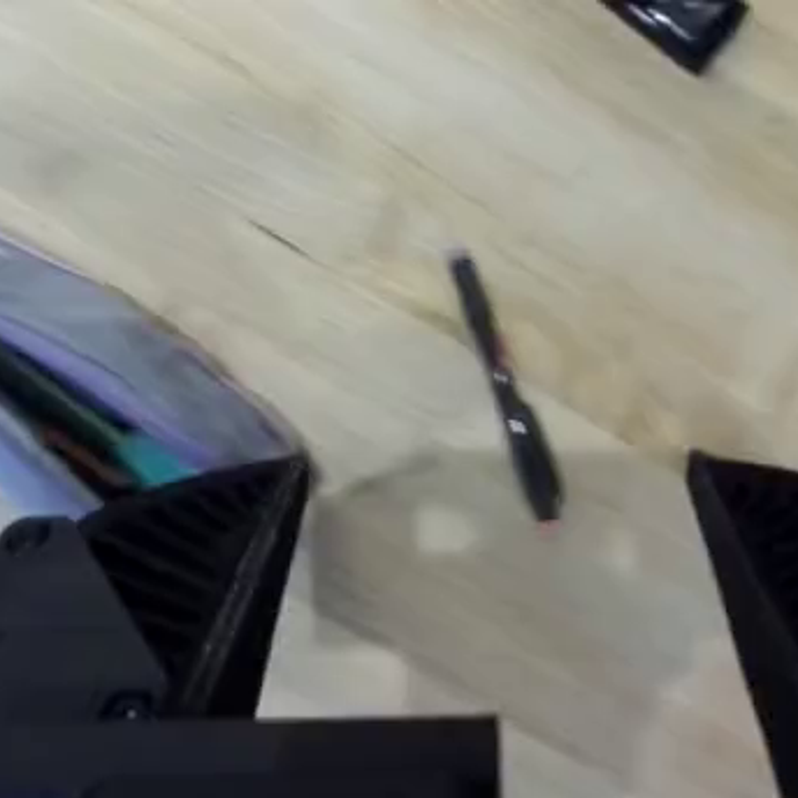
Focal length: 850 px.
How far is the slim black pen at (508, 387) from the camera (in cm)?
39.2
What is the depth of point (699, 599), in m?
0.396
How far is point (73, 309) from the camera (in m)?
0.312
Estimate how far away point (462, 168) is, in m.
0.401
